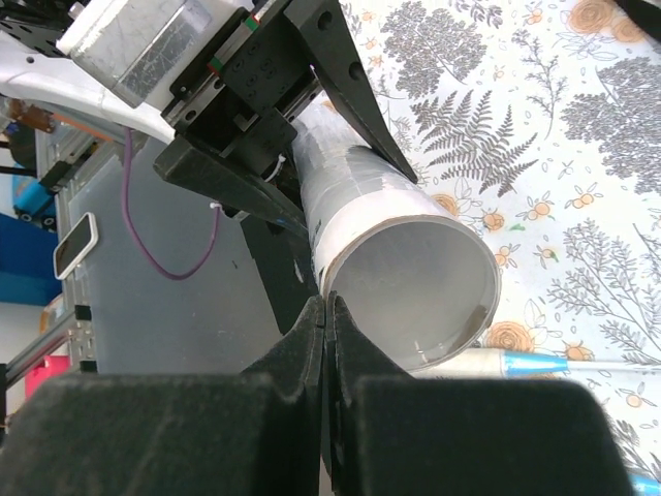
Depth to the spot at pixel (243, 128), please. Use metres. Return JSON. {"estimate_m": 0.22}
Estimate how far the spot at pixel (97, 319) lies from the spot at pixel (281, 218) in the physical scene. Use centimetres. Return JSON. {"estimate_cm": 64}
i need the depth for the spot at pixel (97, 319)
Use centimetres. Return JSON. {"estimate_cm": 72}
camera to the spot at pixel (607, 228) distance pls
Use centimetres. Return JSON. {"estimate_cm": 34}
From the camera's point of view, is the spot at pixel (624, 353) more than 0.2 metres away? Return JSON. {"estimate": true}
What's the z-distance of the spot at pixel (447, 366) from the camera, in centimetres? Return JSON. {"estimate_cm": 37}
